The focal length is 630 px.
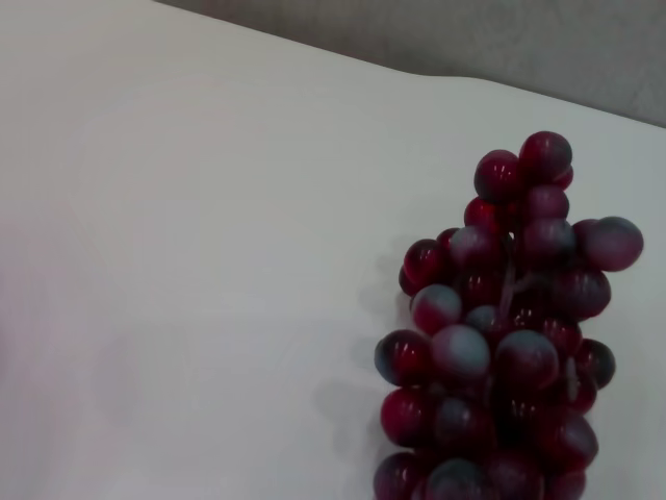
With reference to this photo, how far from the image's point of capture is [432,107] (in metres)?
0.44

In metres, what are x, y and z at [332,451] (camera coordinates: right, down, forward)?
(-0.003, 0.085, 0.269)

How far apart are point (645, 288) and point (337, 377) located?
0.17m

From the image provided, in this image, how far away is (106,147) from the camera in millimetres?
373

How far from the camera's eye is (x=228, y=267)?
32.3 cm

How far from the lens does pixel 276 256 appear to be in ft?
1.08

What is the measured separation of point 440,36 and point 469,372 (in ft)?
1.07

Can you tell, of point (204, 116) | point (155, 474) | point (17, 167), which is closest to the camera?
point (155, 474)

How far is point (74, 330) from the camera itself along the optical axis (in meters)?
0.29

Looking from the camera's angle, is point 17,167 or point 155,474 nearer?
point 155,474

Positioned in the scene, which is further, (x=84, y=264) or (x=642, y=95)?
(x=642, y=95)

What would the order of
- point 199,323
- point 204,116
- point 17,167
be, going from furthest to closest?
point 204,116, point 17,167, point 199,323

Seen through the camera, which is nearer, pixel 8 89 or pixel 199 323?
pixel 199 323

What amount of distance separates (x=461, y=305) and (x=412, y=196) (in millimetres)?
131

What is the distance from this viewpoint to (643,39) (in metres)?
0.42

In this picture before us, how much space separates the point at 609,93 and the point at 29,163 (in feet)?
1.24

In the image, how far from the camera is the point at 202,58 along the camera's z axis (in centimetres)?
45.2

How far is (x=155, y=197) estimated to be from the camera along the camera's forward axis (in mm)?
348

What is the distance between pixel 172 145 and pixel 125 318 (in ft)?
0.41

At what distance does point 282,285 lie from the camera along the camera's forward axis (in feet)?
1.05

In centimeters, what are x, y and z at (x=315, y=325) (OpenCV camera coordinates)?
(-1.2, 3.6, 30.8)

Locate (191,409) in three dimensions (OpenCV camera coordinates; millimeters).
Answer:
(-64, 69, 276)

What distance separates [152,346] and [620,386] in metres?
0.22
